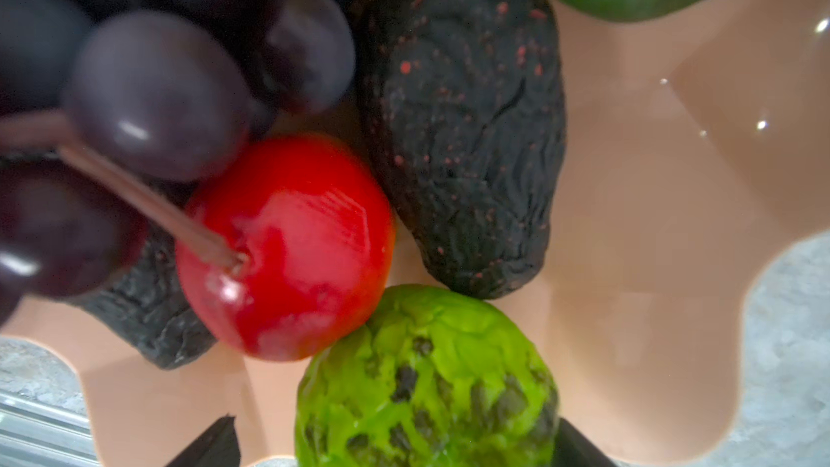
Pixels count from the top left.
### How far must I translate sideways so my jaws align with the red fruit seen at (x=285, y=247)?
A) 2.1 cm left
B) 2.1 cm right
A

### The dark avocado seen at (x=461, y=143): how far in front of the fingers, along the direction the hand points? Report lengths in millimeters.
11 mm.

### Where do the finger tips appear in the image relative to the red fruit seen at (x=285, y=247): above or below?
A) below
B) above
A

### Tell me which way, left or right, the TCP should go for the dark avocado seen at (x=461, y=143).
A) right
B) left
A

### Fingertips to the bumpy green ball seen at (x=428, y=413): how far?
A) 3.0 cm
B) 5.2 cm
A

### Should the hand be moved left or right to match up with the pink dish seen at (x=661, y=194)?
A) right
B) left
A

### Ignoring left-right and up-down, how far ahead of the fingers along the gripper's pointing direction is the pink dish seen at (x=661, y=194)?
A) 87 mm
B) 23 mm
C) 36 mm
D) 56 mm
C

